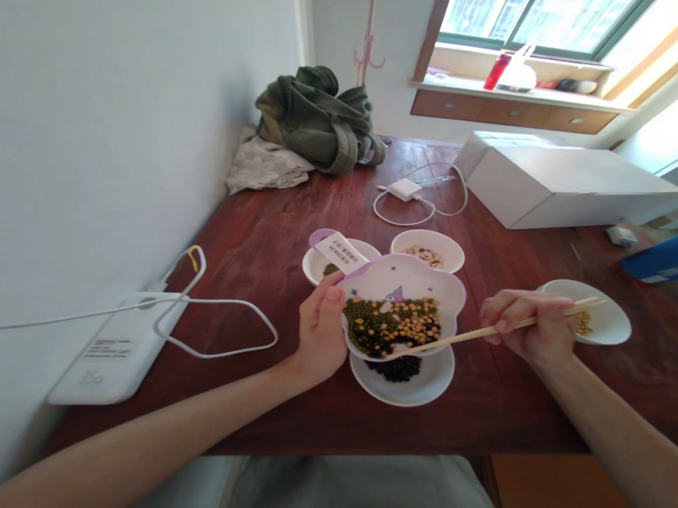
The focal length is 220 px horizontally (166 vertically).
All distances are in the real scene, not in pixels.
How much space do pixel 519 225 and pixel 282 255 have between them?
0.50 meters

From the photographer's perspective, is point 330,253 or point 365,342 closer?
point 330,253

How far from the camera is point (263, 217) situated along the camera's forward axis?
1.522 feet

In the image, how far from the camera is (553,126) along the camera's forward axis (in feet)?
4.82

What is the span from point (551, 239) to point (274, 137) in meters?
0.69

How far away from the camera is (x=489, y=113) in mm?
1415

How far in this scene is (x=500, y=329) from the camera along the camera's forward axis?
0.19 metres

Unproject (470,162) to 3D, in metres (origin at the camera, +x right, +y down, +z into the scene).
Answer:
(0.335, -0.310, 0.530)

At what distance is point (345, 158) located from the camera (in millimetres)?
506

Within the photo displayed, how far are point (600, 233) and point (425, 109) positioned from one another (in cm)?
160.1

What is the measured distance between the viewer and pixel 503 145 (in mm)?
483

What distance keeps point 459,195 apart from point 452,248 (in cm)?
28.4

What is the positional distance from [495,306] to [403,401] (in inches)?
6.13

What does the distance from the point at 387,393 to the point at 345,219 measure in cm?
37.5

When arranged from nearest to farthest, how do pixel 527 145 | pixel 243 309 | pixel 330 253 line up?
pixel 330 253
pixel 243 309
pixel 527 145

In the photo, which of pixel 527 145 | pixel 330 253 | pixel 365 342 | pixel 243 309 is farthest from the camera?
pixel 527 145

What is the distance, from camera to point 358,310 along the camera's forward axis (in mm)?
254

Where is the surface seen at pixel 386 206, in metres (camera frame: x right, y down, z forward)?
(0.109, -0.146, 0.503)

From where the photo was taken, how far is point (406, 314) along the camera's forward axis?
259 mm

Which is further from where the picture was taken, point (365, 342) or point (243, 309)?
point (243, 309)

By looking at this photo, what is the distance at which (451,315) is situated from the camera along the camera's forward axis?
0.779ft

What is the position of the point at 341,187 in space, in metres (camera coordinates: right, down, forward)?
(0.007, -0.216, 0.541)
